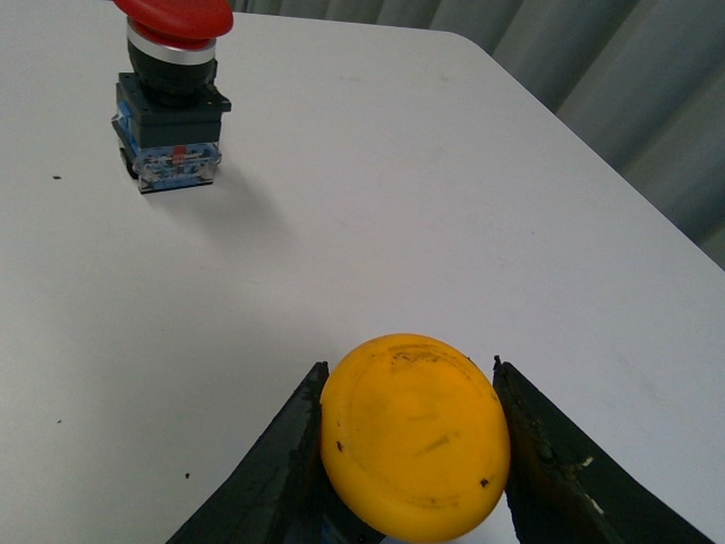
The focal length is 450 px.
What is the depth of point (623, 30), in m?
0.488
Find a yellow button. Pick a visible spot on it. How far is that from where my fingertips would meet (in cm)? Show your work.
Where the fingertips would meet: at (398, 378), depth ~ 10.0 cm
Yellow button: at (414, 435), depth ~ 7.6 cm
Ahead = object depth - fingertip depth = 7.6 - 10.0 = -2.4 cm
Right of the fingertips ~ 0.1 cm
Down from the fingertips ~ 0.4 cm
Distance = sqrt(ahead**2 + right**2 + down**2) = sqrt((-2.4)**2 + 0.1**2 + 0.4**2) = 2.4 cm
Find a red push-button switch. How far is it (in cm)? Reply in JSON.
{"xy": [171, 95], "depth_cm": 16.7}
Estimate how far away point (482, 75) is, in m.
0.432
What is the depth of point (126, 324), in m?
0.156
